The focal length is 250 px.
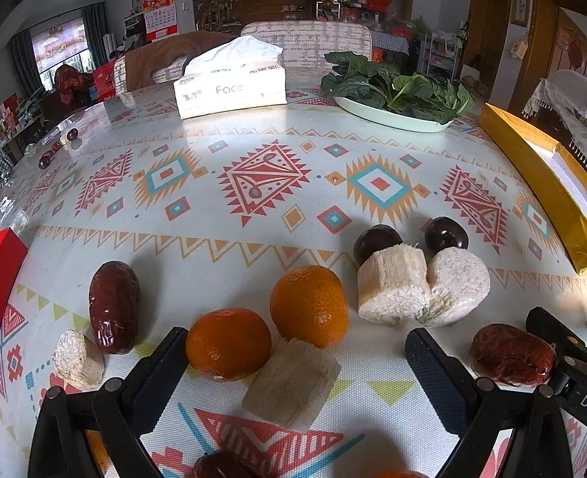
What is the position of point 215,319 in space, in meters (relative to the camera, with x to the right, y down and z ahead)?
(-0.029, 0.029, 0.086)

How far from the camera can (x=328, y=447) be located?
7.9 cm

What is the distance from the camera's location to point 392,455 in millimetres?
73

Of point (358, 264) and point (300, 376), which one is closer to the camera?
point (300, 376)

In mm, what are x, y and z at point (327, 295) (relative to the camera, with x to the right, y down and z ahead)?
(13, 21, 91)

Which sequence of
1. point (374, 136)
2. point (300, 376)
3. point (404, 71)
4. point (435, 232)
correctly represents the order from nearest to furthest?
point (300, 376)
point (435, 232)
point (374, 136)
point (404, 71)

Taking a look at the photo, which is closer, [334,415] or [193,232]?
[334,415]

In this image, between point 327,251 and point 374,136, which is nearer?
point 327,251

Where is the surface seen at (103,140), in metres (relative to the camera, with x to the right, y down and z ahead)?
(-0.297, -0.159, 0.290)

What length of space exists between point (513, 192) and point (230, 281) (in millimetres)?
290

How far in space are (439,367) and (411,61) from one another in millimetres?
4039

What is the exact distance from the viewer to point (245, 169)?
20.0 centimetres

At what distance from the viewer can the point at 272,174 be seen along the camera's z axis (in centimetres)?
19.4

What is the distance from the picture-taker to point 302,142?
0.746ft

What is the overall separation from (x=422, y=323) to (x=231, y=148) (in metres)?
0.21

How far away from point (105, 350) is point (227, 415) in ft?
0.23

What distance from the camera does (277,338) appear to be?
0.370ft

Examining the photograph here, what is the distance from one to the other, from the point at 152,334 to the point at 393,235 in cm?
13.7

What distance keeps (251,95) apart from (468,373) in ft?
1.08

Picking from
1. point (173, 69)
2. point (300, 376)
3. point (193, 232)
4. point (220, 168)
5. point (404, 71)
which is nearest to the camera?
point (300, 376)

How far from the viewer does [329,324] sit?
0.09 m

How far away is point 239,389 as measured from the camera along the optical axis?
0.317 feet

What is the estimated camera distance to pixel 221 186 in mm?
187
